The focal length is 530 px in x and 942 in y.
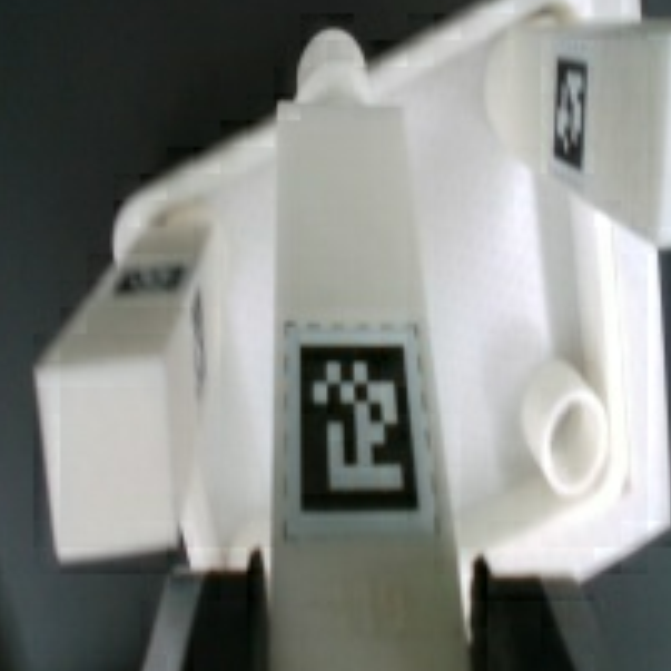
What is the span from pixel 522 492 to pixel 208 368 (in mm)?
173

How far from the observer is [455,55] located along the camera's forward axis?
0.822 ft

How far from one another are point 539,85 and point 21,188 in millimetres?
227

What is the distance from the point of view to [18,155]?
24.2cm

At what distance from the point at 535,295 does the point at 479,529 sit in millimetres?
75

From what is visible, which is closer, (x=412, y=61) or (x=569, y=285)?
(x=412, y=61)

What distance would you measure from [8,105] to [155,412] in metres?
0.163

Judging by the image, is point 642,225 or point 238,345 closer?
point 642,225

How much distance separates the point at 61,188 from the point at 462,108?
191 millimetres

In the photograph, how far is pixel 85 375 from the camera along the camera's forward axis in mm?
129

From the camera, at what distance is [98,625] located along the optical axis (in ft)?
0.943

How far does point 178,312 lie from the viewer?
6.01 inches

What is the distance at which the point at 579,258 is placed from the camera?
26.7cm

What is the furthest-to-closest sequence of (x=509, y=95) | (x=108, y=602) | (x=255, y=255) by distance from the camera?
(x=108, y=602)
(x=255, y=255)
(x=509, y=95)

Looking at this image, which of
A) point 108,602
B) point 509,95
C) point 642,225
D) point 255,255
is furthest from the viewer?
point 108,602

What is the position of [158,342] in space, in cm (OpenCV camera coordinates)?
(-4.6, 0.1, 13.8)

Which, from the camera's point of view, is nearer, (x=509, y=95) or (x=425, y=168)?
(x=509, y=95)

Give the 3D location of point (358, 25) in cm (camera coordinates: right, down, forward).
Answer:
(1.1, -8.1, 24.5)

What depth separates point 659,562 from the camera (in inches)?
12.29

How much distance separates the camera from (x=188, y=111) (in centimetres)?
24.5

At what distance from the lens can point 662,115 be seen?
133 mm

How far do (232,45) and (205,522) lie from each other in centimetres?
13.4

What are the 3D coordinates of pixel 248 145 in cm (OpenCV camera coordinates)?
(-4.0, -4.9, 24.0)
